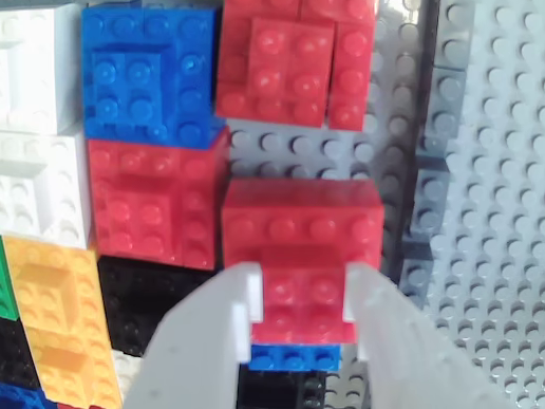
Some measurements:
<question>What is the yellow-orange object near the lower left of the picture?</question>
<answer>It is a yellow-orange toy building brick structure with studs on top.</answer>
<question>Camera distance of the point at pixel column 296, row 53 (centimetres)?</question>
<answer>10.0 centimetres.</answer>
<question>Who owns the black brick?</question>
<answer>Can't tell from the photo.</answer>
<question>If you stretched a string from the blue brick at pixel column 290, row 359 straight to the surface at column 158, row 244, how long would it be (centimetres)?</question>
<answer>5.2 centimetres.</answer>
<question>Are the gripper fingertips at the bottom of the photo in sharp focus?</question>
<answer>No, they look blurry.</answer>
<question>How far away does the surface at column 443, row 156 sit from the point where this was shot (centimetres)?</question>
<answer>12.2 centimetres.</answer>
